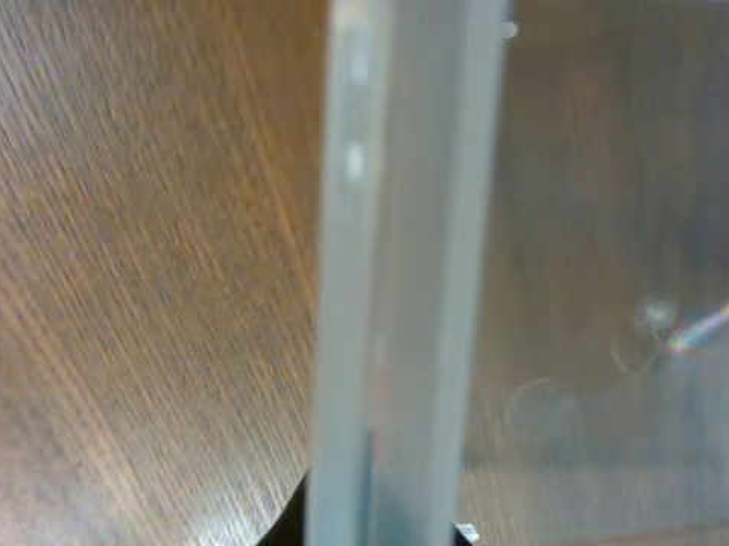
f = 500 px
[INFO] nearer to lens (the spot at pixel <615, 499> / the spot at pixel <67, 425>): The spot at pixel <67, 425>.
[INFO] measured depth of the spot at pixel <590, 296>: 15.3 cm.
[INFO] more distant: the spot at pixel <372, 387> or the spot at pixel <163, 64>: The spot at pixel <372, 387>.
